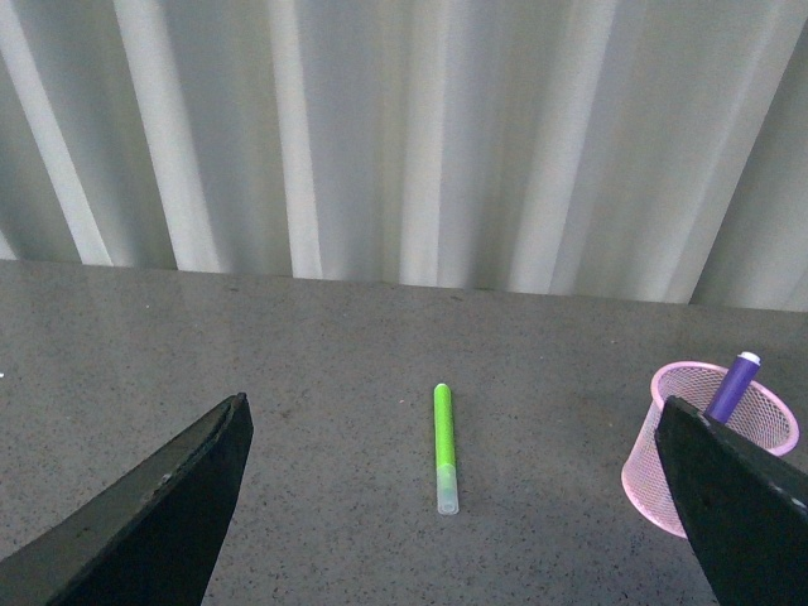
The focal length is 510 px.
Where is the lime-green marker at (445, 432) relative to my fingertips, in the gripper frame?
Right 2.6cm / down 23.7cm / forward 24.4cm.
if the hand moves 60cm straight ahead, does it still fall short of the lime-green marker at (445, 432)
No.
